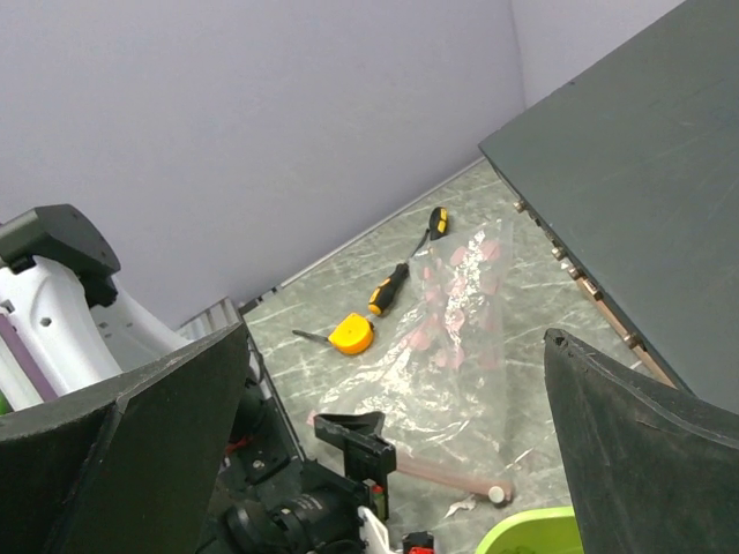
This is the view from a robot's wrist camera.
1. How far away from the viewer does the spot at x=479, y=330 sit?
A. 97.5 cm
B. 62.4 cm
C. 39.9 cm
B.
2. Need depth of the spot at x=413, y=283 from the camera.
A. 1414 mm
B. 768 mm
B.
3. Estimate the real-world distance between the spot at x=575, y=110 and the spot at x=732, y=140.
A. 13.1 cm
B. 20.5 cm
A.
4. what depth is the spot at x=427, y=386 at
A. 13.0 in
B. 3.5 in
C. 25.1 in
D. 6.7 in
C.
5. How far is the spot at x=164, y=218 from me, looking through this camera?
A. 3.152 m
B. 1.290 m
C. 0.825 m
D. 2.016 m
C.
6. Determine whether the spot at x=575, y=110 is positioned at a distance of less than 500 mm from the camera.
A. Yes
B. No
A.
